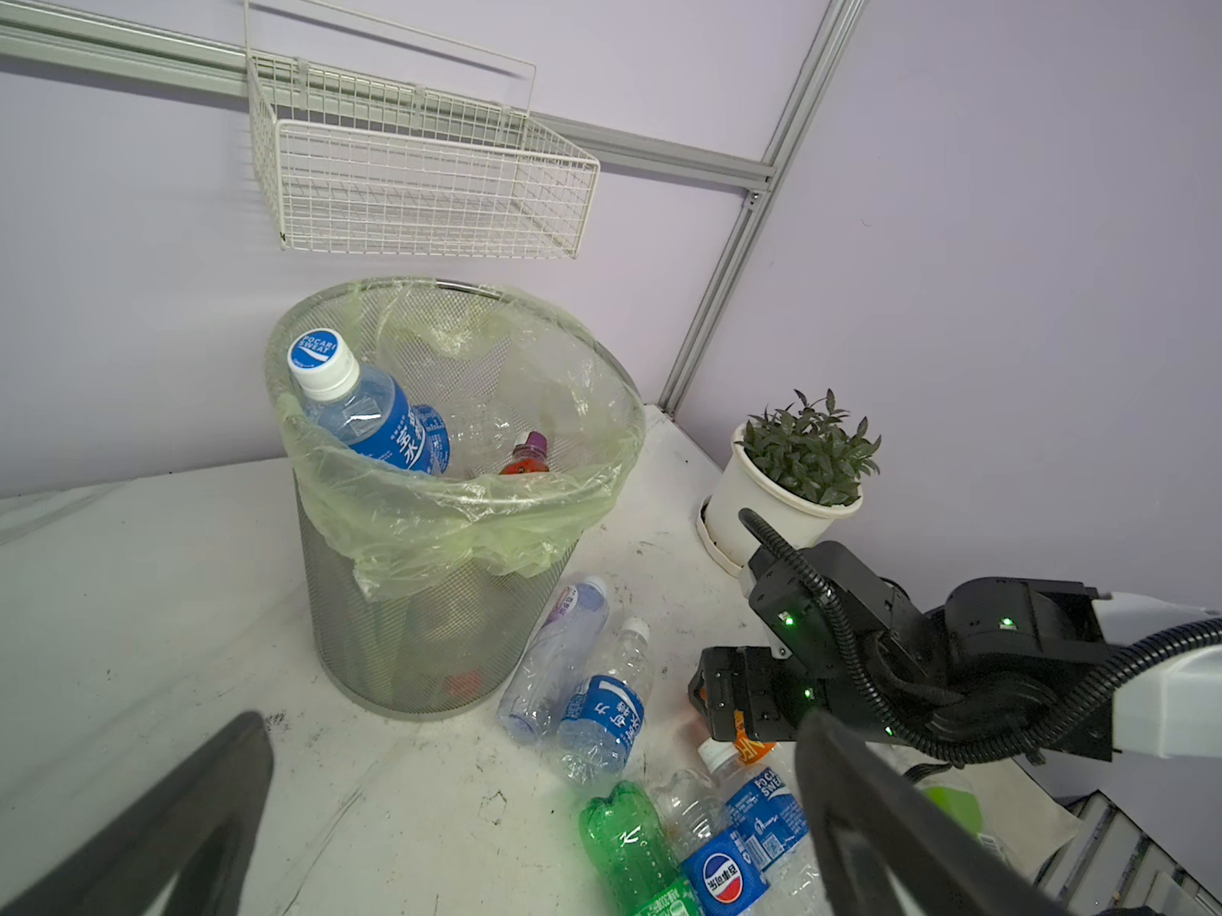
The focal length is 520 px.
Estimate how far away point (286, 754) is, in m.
0.416
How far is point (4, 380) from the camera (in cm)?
48.3
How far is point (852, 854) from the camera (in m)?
0.082
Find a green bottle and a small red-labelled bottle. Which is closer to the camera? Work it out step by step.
Green bottle: at (625, 845), depth ≈ 38.8 cm
Small red-labelled bottle: at (523, 457), depth ≈ 47.0 cm
Compare the depths: 38.8 < 47.0
Closer: green bottle
